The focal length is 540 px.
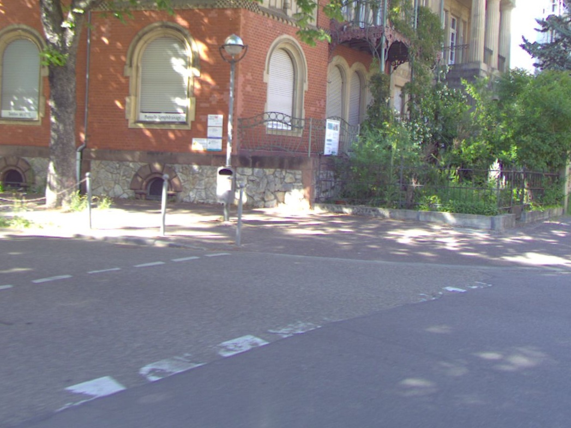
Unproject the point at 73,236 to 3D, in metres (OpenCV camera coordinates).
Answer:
(-3.51, 0.39, 8.66)

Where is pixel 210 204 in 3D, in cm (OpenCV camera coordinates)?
(-192, -23, 1383)

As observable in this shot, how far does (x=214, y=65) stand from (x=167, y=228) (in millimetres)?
5843

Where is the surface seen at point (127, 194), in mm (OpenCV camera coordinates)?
(-4340, -492, 14508)

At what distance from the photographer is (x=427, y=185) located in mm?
14078

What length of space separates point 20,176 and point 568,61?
2337 cm

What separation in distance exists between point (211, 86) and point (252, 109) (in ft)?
4.12

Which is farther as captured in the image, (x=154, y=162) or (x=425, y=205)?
(x=154, y=162)

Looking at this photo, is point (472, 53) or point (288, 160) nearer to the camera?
point (288, 160)

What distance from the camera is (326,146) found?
14369mm

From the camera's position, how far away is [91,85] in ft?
47.1

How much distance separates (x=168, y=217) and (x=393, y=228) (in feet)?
15.3

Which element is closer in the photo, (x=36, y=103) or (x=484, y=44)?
(x=36, y=103)

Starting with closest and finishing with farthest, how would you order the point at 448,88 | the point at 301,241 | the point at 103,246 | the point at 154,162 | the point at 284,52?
the point at 103,246 → the point at 301,241 → the point at 154,162 → the point at 284,52 → the point at 448,88

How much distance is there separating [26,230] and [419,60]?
1362 centimetres

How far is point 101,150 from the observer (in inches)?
570

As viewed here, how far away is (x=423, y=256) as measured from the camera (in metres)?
9.19

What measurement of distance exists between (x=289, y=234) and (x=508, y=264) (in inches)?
139

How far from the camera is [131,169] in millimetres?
14429

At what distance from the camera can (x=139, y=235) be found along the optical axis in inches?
356

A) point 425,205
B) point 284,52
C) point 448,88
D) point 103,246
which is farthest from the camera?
point 448,88

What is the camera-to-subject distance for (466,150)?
17242 mm

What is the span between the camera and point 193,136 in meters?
14.2
